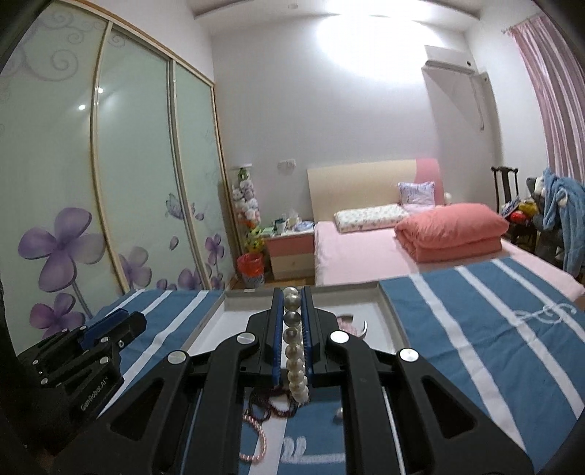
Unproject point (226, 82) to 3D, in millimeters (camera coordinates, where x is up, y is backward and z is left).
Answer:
(1772, -2067, 763)

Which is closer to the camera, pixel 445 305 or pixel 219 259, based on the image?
pixel 445 305

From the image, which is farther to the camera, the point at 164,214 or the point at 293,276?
the point at 293,276

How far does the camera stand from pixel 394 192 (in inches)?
83.78

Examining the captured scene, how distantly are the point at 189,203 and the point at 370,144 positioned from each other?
1826mm

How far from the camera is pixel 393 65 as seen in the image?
1812 millimetres

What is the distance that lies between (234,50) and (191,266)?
2.477m

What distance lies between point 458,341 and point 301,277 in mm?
1969

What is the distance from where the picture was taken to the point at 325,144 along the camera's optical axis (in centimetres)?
216.9

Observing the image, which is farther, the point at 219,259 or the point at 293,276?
the point at 293,276

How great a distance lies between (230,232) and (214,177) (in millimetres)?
615

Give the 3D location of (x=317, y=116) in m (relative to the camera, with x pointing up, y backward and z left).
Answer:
(1.249, -2.100, -0.254)

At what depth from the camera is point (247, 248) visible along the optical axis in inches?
92.01

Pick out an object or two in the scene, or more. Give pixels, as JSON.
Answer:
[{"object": "dark bead string", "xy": [272, 406]}, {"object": "white pearl necklace", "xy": [294, 351]}]

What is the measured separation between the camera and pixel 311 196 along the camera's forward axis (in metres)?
2.261

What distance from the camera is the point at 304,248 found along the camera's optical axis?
2103 mm

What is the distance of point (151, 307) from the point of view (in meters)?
0.488

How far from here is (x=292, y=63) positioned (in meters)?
1.944
